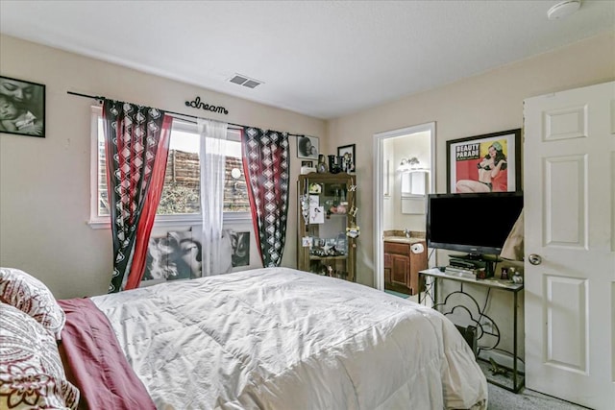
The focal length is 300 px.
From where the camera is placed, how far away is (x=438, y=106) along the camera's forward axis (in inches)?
118

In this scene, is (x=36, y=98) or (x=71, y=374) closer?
(x=71, y=374)

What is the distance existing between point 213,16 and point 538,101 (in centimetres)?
235

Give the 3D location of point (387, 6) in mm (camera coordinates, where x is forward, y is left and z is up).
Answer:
(1795, -484, 1200)

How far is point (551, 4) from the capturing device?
5.81ft

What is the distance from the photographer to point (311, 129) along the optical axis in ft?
13.0

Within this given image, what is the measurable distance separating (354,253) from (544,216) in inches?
75.4

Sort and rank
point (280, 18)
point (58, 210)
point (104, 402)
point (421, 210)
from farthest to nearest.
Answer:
point (421, 210) > point (58, 210) > point (280, 18) > point (104, 402)

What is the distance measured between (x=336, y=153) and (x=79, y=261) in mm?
3011

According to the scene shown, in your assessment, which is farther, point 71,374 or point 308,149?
point 308,149

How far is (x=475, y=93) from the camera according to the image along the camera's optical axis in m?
2.75

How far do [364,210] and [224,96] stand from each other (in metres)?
2.09

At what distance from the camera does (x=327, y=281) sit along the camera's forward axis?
7.35 ft

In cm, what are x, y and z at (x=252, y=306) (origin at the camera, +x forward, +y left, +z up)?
(170, 32, -58)

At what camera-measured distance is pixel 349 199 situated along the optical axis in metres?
3.65

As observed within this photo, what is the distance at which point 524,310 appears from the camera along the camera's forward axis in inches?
92.0

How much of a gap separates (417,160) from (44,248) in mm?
4663

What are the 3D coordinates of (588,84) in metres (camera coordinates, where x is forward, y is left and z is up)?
(2.16, -2.04, 0.87)

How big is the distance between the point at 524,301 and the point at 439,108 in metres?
1.88

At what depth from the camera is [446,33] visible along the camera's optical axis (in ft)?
6.79

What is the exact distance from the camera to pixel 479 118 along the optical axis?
8.92ft

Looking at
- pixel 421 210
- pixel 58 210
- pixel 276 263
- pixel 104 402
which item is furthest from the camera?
pixel 421 210

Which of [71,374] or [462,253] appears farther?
[462,253]
